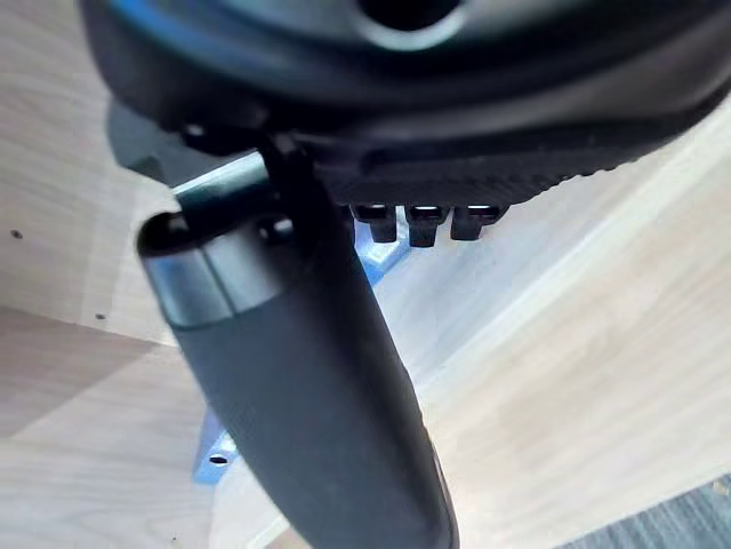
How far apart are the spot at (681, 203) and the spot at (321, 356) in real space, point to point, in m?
0.138 m.
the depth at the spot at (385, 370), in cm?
7.3 cm.
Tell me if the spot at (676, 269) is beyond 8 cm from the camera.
Yes.
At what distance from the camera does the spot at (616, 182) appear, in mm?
137 mm.
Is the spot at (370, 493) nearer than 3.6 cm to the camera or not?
No.
